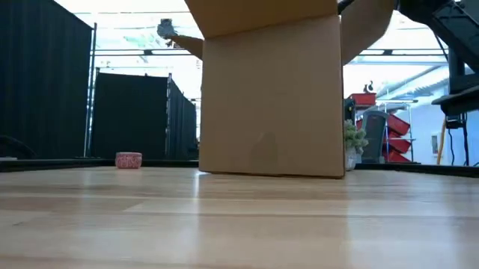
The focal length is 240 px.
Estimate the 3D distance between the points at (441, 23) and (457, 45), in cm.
4.7
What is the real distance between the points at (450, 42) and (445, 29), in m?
0.030
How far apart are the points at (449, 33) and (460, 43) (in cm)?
2.5
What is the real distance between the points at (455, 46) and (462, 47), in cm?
1.9
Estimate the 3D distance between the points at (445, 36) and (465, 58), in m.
0.050
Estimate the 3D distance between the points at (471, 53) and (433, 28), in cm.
8.3
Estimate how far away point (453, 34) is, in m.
0.413
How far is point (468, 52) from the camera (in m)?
0.407
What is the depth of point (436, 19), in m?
0.427
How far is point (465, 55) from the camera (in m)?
0.421
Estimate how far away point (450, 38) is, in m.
0.426
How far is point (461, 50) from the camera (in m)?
0.421
